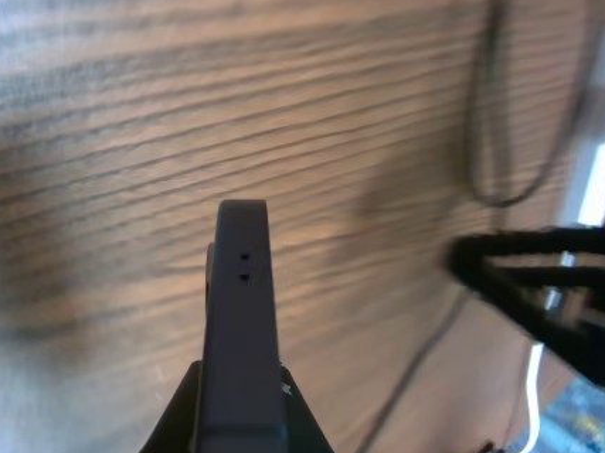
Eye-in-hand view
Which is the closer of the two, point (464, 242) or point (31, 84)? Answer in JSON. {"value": "point (31, 84)"}
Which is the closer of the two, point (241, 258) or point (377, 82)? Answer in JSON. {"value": "point (241, 258)"}
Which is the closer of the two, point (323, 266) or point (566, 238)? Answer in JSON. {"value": "point (566, 238)"}
